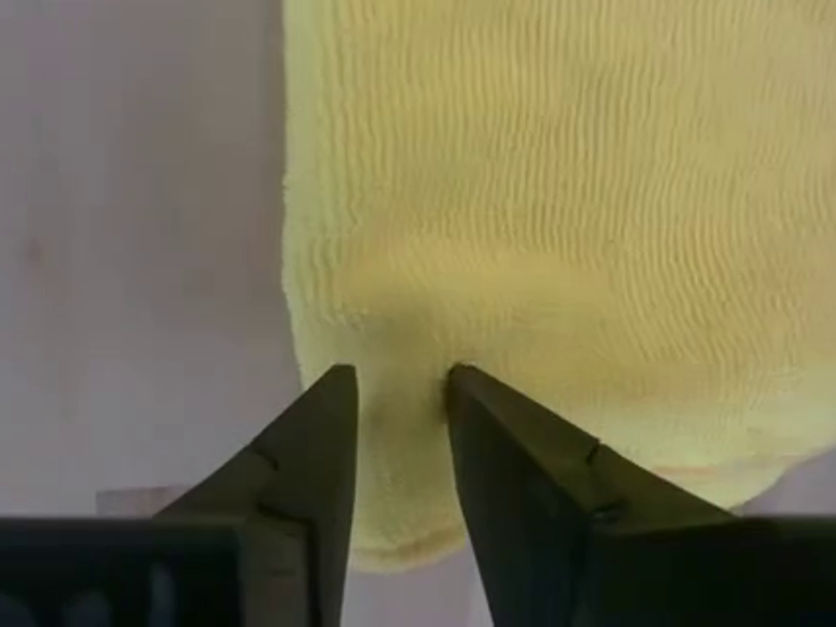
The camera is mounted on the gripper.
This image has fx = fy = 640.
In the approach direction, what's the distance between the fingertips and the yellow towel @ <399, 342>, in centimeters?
1.1 cm
